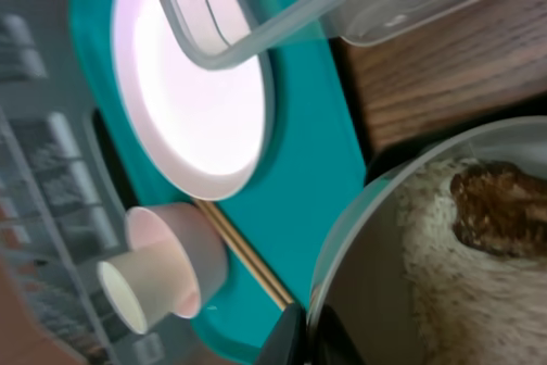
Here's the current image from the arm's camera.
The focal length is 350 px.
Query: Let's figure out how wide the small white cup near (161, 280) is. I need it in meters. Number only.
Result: 0.125
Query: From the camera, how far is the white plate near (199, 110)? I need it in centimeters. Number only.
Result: 28.9
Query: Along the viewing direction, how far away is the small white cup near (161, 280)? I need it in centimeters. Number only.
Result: 31.6
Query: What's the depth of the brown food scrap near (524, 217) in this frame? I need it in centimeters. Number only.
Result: 10.7
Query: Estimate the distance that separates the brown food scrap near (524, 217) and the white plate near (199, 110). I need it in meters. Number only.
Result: 0.251
